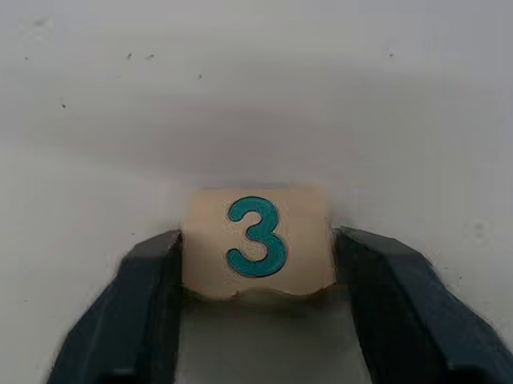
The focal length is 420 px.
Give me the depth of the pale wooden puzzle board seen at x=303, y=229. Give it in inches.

3.8 in

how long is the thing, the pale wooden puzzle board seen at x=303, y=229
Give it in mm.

34 mm

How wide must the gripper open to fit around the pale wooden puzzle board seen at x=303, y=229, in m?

0.024 m

